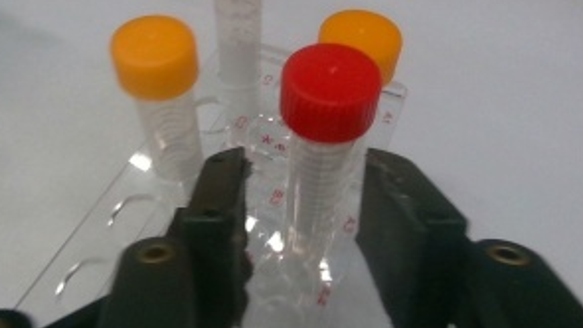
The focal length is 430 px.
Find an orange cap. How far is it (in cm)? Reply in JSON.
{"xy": [153, 42], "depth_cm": 10.3}
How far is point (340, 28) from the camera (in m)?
0.108
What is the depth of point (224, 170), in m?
0.094
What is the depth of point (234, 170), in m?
0.094
